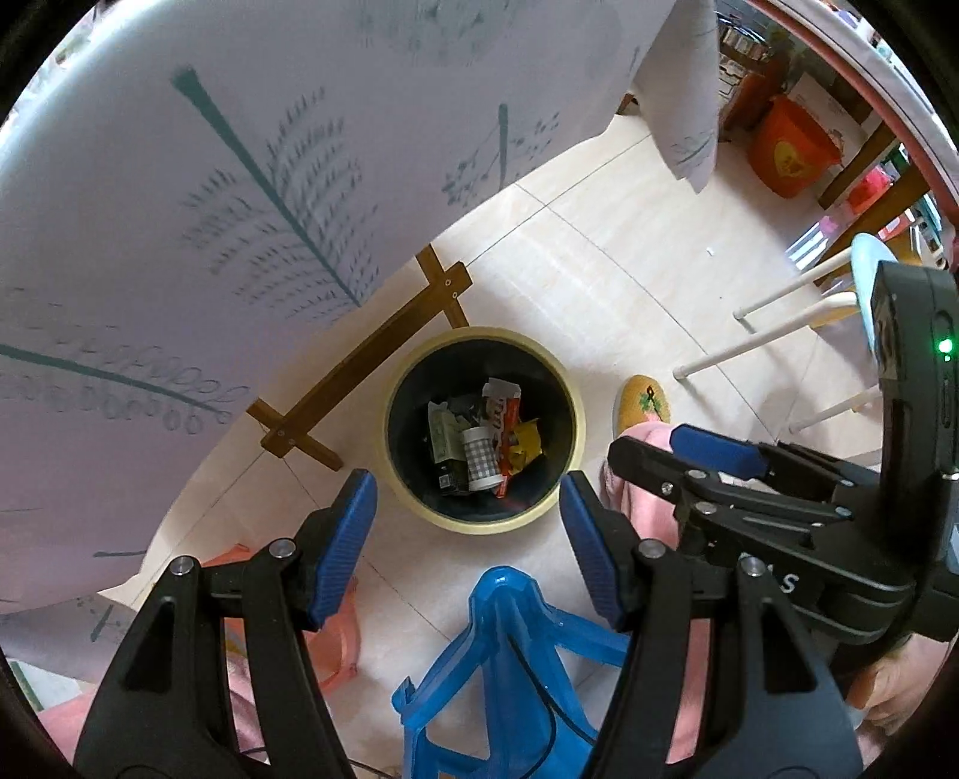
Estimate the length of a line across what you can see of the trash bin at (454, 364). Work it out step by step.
True size ≈ 25.9 cm
Edges: (467, 533), (499, 328)
Size in pixels = sqrt((499 - 467)^2 + (533 - 328)^2) = 207 px
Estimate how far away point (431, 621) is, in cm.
59.9
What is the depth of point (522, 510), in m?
0.467
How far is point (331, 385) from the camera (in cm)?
57.8
